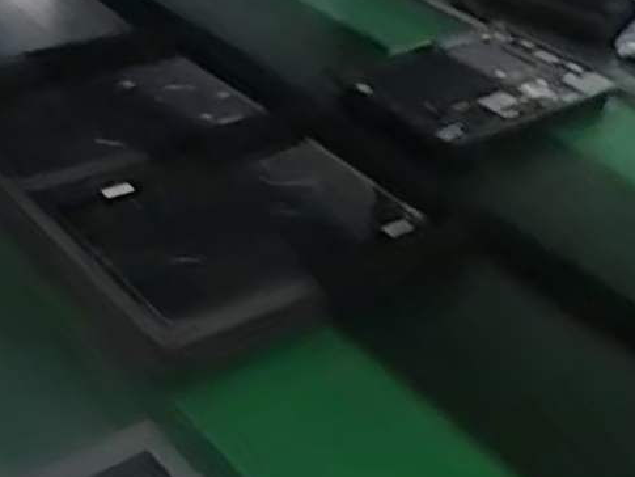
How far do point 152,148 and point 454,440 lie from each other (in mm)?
403

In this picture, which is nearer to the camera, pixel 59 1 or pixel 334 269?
pixel 334 269

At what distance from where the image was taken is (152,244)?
799mm

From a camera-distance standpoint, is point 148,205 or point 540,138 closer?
point 148,205

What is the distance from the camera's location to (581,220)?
92.9 cm

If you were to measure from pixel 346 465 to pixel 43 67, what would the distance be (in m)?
0.550

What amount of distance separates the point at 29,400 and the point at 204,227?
202 mm

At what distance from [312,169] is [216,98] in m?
0.150

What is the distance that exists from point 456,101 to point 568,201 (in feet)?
0.460

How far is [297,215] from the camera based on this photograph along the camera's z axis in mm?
808

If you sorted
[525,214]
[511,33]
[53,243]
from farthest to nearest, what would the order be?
[511,33]
[525,214]
[53,243]

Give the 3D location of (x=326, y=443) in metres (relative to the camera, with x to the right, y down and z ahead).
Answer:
(0.005, 0.122, 0.605)

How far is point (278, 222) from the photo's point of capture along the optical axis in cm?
79.9

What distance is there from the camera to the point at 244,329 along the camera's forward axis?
698 mm

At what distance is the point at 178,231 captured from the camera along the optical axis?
0.802 meters

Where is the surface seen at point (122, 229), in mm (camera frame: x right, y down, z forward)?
(-152, -7, 793)

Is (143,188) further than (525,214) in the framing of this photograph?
No

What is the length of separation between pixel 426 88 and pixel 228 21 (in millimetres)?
520

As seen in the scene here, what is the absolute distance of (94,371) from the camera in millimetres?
684

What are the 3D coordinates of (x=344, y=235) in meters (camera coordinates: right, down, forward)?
(0.022, -0.003, 0.802)

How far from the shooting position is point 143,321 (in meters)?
0.689

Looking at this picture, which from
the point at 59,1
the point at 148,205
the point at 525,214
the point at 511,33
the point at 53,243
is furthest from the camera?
the point at 59,1

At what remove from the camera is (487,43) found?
3.526 ft
